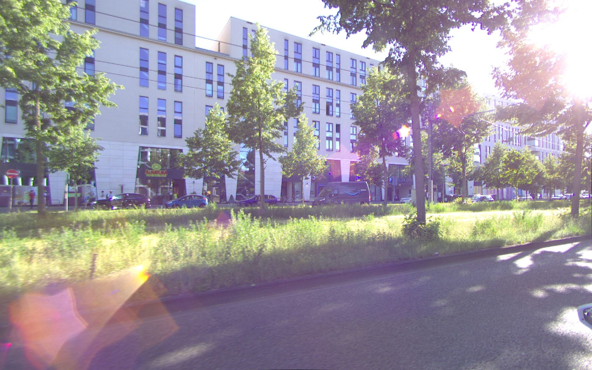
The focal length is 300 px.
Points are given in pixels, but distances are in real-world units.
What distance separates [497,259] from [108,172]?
38953 mm

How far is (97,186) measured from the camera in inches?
1363

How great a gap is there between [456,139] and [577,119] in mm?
14293

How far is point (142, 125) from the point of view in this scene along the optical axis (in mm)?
39939

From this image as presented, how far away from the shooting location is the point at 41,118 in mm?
13891

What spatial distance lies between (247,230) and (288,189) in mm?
42054

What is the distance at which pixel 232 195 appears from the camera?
42030 mm

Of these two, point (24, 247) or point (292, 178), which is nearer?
point (24, 247)

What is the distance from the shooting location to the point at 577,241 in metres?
9.07

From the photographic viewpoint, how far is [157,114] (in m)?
40.9

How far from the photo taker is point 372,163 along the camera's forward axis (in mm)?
37610

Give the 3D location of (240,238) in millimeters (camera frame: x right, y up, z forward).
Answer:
(-1146, -973, 5997)

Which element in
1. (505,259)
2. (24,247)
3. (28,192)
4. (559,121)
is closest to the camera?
(24,247)

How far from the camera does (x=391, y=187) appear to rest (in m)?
61.1

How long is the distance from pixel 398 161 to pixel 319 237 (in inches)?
2193

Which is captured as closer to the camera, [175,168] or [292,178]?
[175,168]

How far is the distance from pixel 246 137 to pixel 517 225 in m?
13.6

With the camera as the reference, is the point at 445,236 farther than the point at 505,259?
Yes

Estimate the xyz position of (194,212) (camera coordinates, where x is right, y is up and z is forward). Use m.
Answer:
(-5.13, -1.18, 14.96)

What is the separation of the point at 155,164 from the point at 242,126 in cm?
2489

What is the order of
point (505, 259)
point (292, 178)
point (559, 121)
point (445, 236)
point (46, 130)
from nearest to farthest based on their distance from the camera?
point (505, 259) < point (445, 236) < point (46, 130) < point (559, 121) < point (292, 178)

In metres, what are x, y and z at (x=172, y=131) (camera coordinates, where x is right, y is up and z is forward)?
(-16.04, 6.78, 38.66)

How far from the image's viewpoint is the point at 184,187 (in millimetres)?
44776
